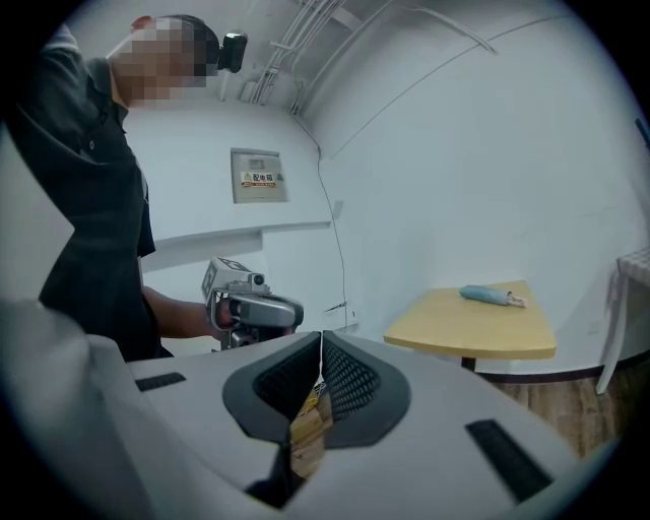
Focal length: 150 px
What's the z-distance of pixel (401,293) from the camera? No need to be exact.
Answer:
It's roughly 1113 millimetres from the lens.
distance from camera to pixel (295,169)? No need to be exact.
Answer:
1355 millimetres or so.
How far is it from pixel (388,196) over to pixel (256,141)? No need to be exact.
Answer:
Roughly 1299 millimetres.
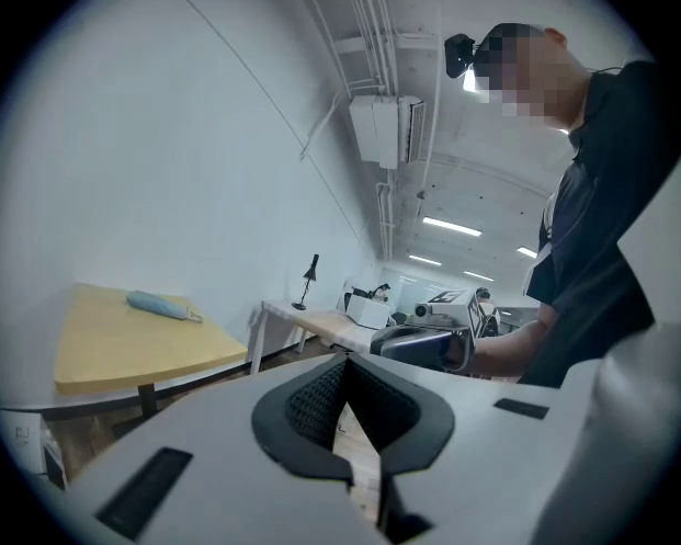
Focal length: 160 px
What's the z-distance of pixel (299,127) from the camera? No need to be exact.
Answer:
It's roughly 1129 millimetres from the lens.
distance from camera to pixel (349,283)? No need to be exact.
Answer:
3577 millimetres or so.
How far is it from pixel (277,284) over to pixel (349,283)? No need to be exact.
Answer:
Roughly 2185 millimetres.
